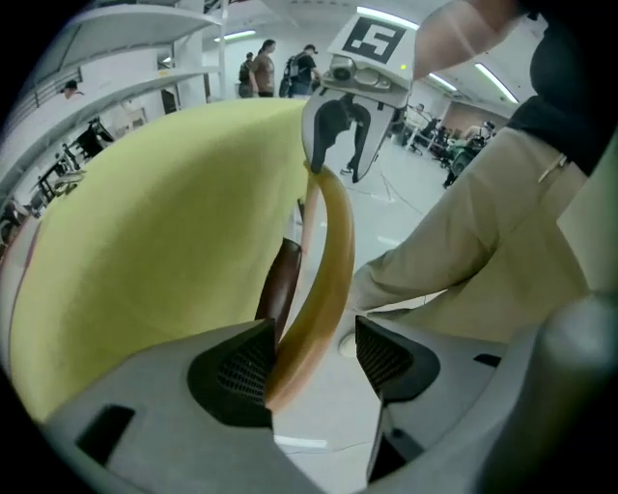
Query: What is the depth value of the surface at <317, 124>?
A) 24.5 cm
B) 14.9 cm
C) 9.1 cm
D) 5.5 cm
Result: B
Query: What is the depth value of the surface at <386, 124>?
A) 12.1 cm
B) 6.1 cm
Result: A
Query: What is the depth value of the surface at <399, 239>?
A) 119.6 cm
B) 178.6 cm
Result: A
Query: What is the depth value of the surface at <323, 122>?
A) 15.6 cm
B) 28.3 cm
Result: A
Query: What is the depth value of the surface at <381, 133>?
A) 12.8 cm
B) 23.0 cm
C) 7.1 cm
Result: A
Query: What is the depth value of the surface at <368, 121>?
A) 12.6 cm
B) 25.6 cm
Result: A
